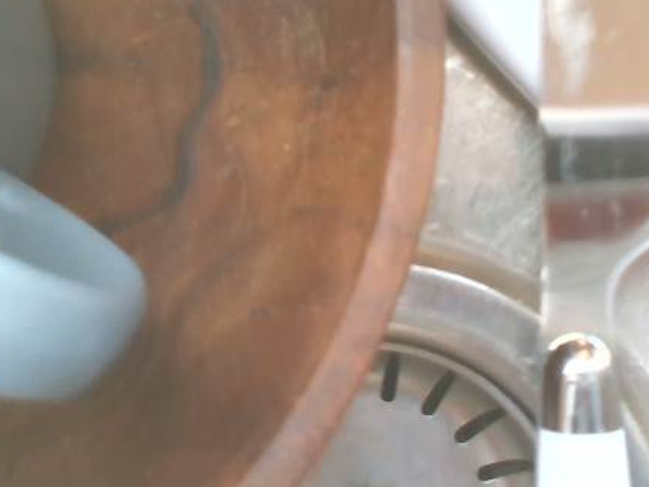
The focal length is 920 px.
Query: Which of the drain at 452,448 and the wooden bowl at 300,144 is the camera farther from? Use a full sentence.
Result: Checking the drain at 452,448 against the wooden bowl at 300,144, the farther from the camera turns out to be the drain.
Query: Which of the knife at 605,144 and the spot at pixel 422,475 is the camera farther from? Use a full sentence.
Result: Checking the knife at 605,144 against the spot at pixel 422,475, the farther from the camera turns out to be the spot at pixel 422,475.
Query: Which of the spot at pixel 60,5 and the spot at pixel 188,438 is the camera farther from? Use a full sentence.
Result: Checking the spot at pixel 60,5 against the spot at pixel 188,438, the farther from the camera turns out to be the spot at pixel 60,5.
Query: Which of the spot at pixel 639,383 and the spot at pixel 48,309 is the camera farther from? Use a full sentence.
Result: Checking the spot at pixel 639,383 against the spot at pixel 48,309, the farther from the camera turns out to be the spot at pixel 639,383.
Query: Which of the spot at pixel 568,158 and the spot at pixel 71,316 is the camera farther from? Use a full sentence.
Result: Checking the spot at pixel 568,158 against the spot at pixel 71,316, the farther from the camera turns out to be the spot at pixel 568,158.
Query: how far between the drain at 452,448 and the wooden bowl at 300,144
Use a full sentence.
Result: Taking depth into account, the drain at 452,448 and the wooden bowl at 300,144 are 2.8 inches apart.
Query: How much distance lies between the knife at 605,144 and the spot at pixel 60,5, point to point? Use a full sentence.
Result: The actual distance between the knife at 605,144 and the spot at pixel 60,5 is close to 3.8 inches.
